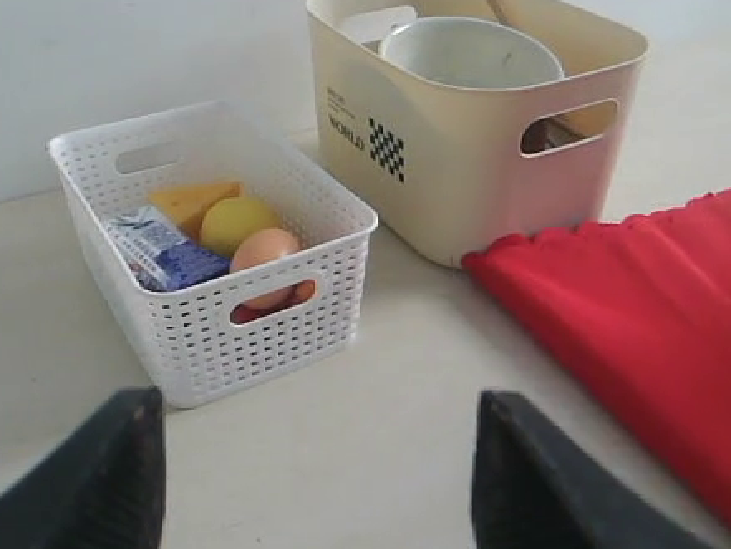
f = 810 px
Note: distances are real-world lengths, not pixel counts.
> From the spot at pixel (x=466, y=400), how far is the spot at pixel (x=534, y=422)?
37.2 cm
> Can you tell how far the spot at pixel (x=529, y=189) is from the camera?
54.7 cm
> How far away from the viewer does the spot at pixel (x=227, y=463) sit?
43.3 cm
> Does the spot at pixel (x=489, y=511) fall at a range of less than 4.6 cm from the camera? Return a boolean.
false
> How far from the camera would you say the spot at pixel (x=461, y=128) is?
50.5 cm
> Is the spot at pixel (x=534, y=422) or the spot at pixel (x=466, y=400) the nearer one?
the spot at pixel (x=534, y=422)
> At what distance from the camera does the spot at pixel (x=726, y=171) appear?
69.9 cm
